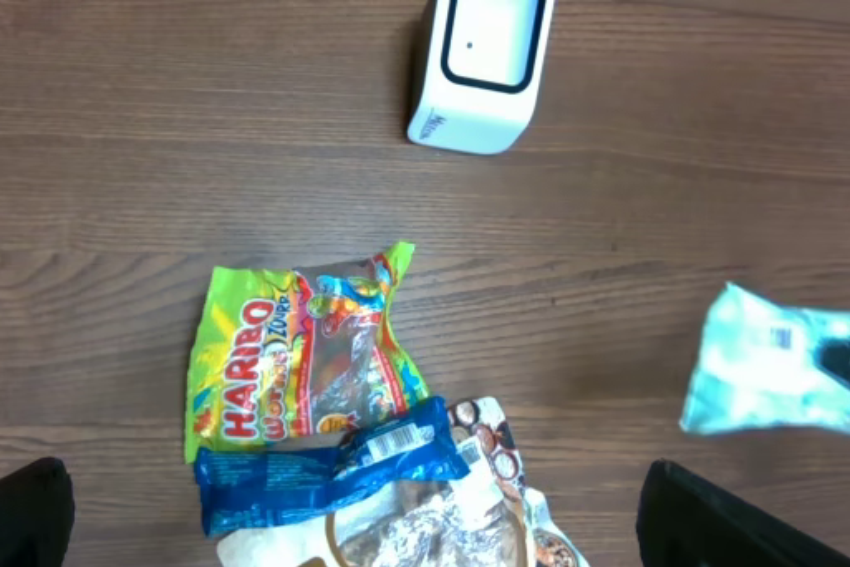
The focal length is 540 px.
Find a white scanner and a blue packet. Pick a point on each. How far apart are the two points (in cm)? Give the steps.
White scanner: at (484, 35), depth ≈ 39.2 cm
Blue packet: at (264, 488), depth ≈ 35.9 cm
Offset across the image ≈ 35.5 cm
Depth offset = 39.2 - 35.9 = 3.3 cm
Straight-line distance = √(offset across the image² + depth offset²) = √(35.5² + 3.3²) = 35.7 cm
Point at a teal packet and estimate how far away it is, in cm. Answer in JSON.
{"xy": [786, 367], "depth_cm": 28.9}
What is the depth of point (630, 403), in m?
0.454
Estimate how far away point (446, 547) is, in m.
0.374
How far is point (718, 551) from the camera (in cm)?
7.4
